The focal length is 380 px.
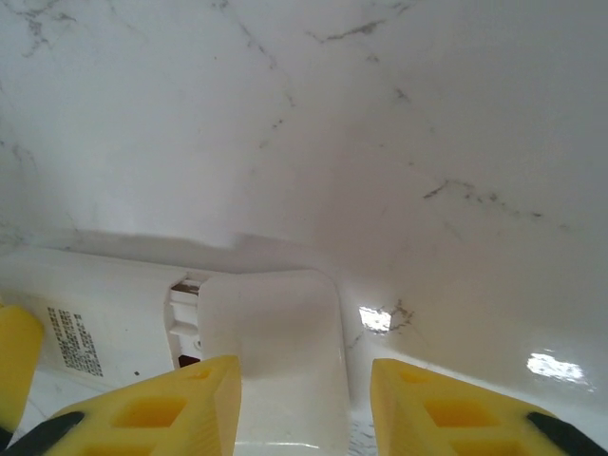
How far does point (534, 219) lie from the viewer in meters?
0.079

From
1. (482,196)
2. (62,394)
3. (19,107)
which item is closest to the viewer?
(482,196)

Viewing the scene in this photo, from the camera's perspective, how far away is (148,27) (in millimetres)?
101

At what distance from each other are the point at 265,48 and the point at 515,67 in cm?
5.5

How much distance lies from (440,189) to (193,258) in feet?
0.256

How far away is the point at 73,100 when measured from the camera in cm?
12.1

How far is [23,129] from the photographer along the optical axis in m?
0.135

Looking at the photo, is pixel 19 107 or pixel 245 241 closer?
pixel 245 241

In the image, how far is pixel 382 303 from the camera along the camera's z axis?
0.325 feet

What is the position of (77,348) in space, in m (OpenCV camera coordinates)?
(-0.080, 0.042, 0.132)

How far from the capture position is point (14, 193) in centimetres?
14.8

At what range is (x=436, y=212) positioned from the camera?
0.086 metres

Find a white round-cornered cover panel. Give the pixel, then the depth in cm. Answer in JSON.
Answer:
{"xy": [285, 351], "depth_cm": 10.1}

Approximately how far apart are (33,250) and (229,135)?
10.2 centimetres

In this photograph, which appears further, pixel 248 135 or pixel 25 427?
pixel 25 427

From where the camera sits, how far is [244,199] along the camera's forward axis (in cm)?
10.6

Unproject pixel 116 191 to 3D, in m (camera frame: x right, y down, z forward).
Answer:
(-0.063, -0.013, 0.125)

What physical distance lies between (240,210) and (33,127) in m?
0.088
